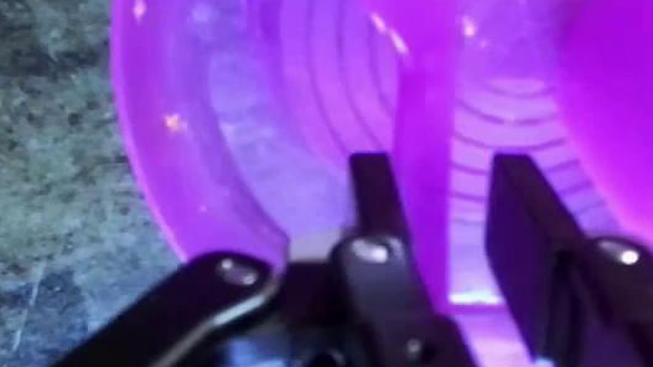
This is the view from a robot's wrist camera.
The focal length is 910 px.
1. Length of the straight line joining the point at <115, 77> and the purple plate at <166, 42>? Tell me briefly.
Somewhere around 1.5 cm.
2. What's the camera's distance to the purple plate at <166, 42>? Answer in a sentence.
The purple plate at <166, 42> sits about 19.0 cm away.
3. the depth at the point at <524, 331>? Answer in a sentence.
That's 15.1 cm.
